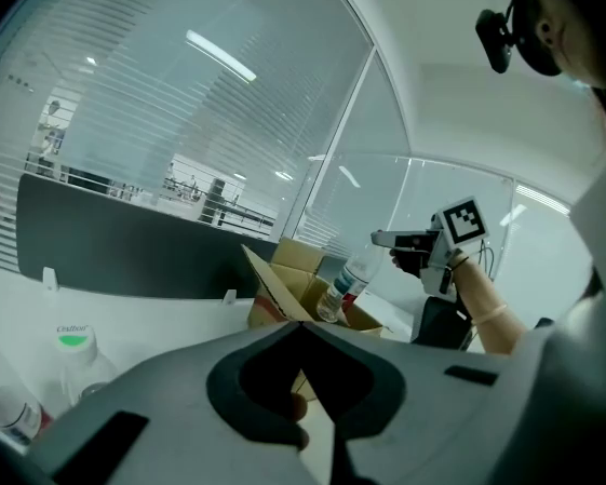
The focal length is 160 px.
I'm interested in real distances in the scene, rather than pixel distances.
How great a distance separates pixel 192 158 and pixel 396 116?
1525 millimetres

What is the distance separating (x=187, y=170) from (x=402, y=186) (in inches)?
74.64

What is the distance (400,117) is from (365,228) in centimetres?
106.0

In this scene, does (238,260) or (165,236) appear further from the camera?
(238,260)

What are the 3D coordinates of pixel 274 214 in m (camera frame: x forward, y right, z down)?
(0.635, -0.112, -0.112)

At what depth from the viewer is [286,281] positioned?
0.521 meters

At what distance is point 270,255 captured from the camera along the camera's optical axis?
0.605 m

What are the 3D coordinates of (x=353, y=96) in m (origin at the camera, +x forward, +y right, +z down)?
(0.636, 0.260, -0.734)

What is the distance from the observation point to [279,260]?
48.5cm

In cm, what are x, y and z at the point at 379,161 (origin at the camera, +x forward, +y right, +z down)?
(104.9, 55.9, -58.6)

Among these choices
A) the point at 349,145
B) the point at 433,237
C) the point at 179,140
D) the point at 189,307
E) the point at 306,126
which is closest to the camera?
the point at 433,237

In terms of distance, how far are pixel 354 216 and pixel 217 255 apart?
86.3 cm

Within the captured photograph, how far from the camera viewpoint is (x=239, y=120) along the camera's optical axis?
1.336ft

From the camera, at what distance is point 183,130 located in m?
0.321

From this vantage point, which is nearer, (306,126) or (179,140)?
(179,140)

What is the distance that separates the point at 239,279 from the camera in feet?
1.772

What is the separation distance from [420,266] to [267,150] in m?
0.555

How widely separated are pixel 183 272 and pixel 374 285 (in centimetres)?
164.7

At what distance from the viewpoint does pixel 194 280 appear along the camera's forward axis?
427 mm

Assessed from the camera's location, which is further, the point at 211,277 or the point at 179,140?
the point at 211,277

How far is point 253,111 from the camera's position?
421 mm

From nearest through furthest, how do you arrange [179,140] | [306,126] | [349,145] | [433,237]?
[433,237]
[179,140]
[306,126]
[349,145]

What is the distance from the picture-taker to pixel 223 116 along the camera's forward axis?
372 mm
